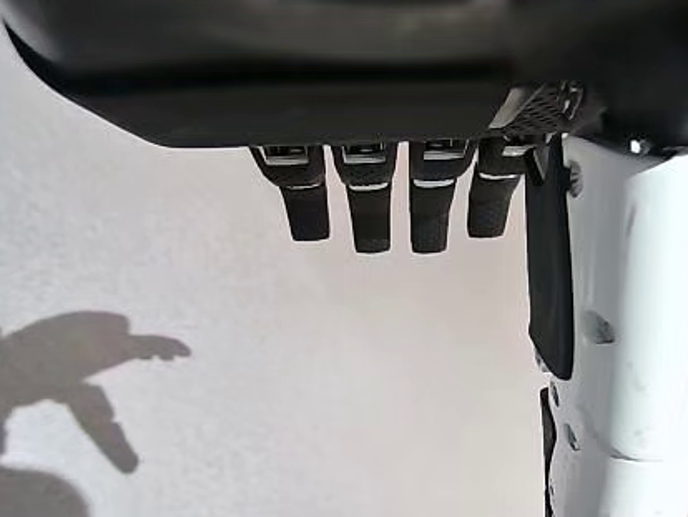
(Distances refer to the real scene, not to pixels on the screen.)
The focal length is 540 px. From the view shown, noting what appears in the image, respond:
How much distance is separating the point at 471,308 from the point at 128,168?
578 mm

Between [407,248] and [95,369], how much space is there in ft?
1.606

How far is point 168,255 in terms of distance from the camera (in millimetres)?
649

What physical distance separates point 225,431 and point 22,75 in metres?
0.438

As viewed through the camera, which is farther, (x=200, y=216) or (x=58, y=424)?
(x=200, y=216)

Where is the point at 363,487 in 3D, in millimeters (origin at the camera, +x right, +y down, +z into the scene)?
(27, 304, 701)

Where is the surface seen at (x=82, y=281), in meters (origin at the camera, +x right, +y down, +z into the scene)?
(-0.266, 0.026, 0.588)

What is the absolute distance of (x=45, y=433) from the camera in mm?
528

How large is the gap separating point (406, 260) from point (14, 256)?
0.522 metres

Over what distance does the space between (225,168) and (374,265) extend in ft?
0.844

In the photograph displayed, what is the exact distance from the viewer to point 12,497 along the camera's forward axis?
19.67 inches

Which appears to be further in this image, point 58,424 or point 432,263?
point 432,263

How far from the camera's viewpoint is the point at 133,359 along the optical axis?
23.30 inches

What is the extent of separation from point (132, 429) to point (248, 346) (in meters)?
0.156

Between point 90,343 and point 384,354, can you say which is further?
point 384,354

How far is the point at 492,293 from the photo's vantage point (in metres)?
0.982

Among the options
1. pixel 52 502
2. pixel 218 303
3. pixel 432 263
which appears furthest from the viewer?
pixel 432 263

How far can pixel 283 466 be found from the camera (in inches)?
25.49

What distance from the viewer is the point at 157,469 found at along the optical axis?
0.571 metres

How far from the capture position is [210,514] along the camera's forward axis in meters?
0.585

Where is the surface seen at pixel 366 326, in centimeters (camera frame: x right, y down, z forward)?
(3.5, 10.1, 78.2)

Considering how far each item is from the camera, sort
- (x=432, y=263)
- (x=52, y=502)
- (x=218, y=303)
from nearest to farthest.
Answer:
(x=52, y=502) → (x=218, y=303) → (x=432, y=263)

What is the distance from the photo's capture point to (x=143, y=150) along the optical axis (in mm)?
671
